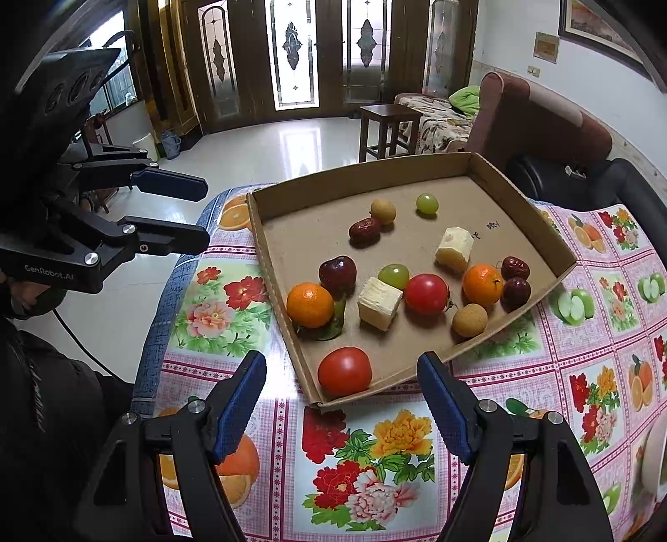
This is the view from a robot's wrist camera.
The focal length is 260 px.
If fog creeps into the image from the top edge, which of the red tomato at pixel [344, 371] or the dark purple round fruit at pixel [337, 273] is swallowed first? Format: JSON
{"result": "the dark purple round fruit"}

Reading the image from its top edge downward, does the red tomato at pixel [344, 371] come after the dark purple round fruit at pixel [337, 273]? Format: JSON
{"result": "yes"}

